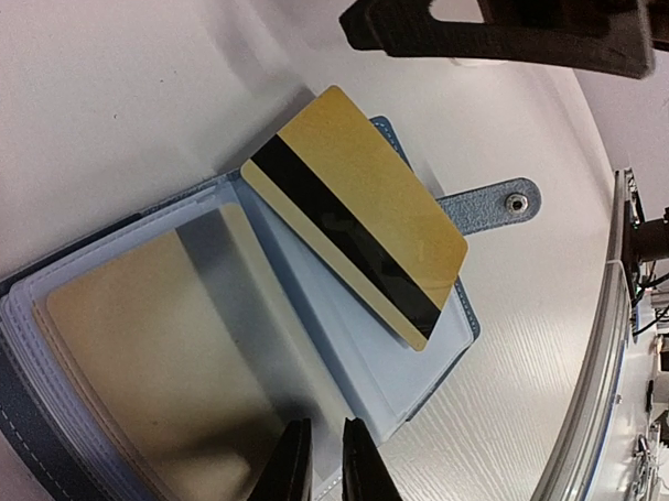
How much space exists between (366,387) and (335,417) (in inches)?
0.63

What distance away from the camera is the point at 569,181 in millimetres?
317

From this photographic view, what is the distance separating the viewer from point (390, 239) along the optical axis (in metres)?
0.13

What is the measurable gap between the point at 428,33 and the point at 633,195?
2.318ft

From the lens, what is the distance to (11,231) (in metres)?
0.07

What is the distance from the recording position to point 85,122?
0.271 ft

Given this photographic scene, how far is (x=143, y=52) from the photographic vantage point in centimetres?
9.5

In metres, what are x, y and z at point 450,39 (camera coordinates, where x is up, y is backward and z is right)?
(0.055, -0.085, 0.031)

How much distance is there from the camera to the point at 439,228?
0.466 feet

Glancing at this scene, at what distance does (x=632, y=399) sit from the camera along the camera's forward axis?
403 millimetres

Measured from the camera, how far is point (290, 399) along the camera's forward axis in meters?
0.10

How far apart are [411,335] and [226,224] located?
7.3 cm

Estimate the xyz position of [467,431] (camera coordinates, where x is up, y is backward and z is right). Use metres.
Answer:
(-0.087, -0.159, 0.064)

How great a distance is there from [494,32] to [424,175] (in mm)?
87

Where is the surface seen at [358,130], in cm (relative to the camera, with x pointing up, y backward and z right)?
(4.2, -12.7, 0.9)

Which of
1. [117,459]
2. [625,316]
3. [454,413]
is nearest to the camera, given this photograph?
[117,459]

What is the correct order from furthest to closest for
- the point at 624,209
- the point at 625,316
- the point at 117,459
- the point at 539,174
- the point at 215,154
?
the point at 624,209 → the point at 625,316 → the point at 539,174 → the point at 215,154 → the point at 117,459

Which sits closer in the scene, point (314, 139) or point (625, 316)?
point (314, 139)

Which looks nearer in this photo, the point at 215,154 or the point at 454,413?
the point at 215,154

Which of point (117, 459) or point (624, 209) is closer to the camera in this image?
point (117, 459)

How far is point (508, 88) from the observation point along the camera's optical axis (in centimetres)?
25.9

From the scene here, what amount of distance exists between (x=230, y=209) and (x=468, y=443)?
0.15 meters

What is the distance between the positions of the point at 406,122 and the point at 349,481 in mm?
145
